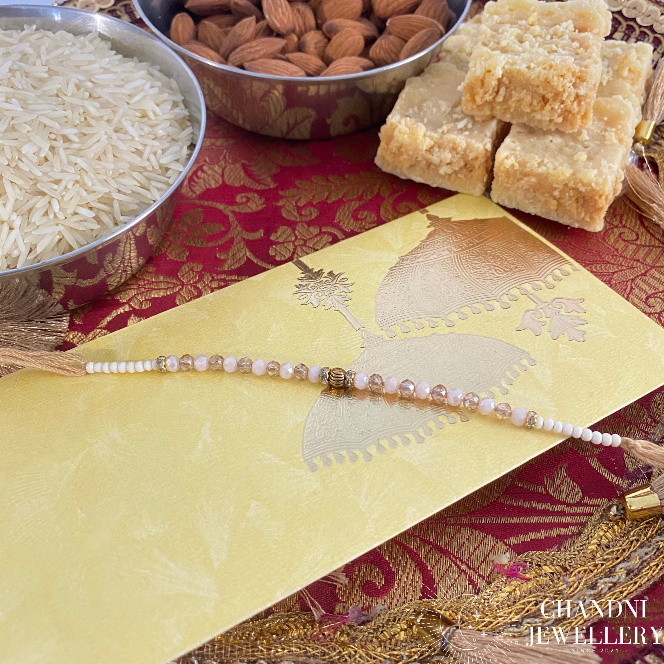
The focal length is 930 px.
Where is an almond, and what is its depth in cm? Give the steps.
Position in the image: (274, 67)
Edges: (244, 64), (306, 74)
Span in pixels = √((306 − 244)² + (74 − 64)²) = 63 px
Actual span ≈ 2.2 cm
Depth = focal length × actual span ÷ span in pixels = 930 × 2.2 ÷ 63 = 32.5 cm
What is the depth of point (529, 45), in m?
0.317
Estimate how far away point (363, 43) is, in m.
0.340
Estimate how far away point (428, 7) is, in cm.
35.0
